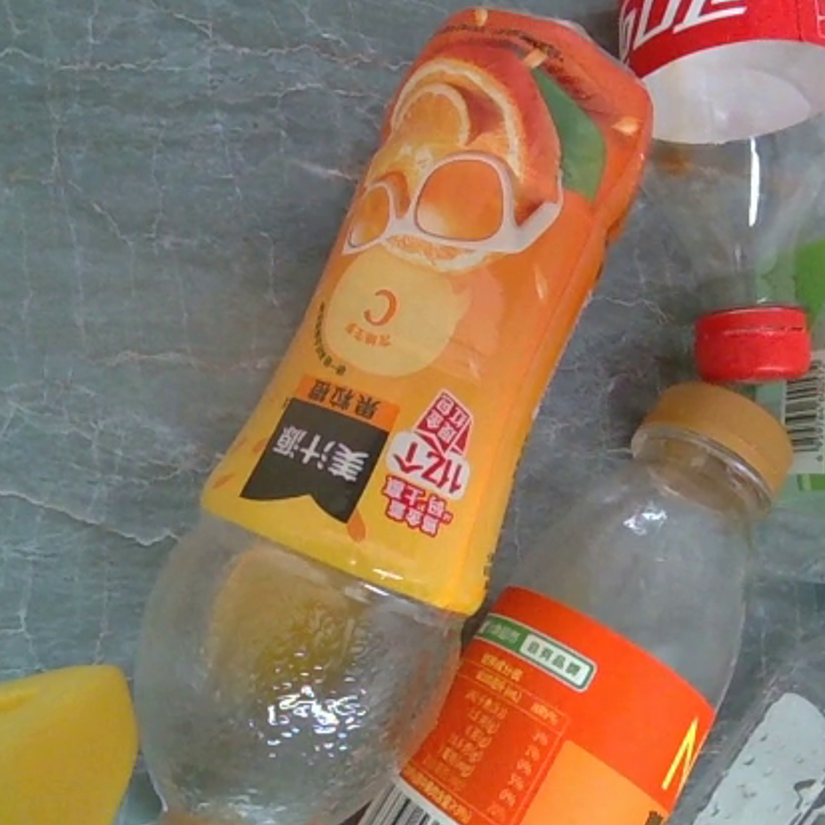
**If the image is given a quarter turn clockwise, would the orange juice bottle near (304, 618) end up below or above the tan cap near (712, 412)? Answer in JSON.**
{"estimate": "above"}

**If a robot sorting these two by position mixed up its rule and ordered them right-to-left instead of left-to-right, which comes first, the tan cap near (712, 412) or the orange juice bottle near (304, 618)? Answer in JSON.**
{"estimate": "the tan cap"}

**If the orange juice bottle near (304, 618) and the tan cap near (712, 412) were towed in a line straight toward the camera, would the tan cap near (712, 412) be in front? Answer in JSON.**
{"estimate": "no"}

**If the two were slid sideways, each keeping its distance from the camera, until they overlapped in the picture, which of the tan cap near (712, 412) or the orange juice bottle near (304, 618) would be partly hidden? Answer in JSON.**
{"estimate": "the tan cap"}

